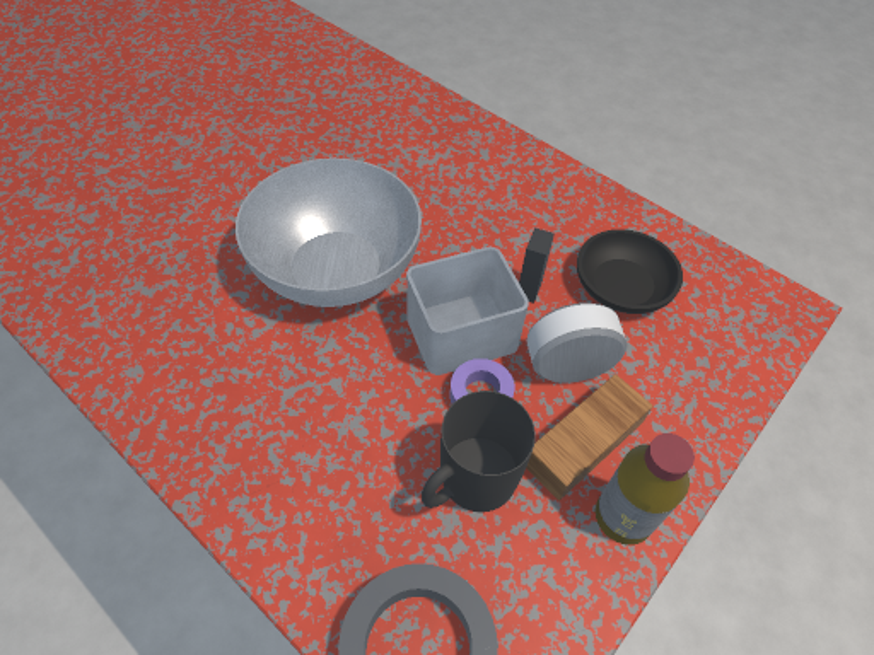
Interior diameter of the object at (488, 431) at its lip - 3 inches
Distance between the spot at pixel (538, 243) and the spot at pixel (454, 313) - 4 inches
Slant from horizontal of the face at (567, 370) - 90°
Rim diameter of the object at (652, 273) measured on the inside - 4 inches
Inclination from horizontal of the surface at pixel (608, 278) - 0°
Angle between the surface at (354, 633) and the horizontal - 0°
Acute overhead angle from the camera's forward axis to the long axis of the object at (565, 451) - 46°
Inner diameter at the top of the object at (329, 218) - 7 inches
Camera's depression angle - 54°
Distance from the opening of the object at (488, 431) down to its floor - 3 inches
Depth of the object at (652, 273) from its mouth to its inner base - 1 inch
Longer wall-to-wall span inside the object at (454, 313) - 3 inches
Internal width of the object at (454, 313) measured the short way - 3 inches
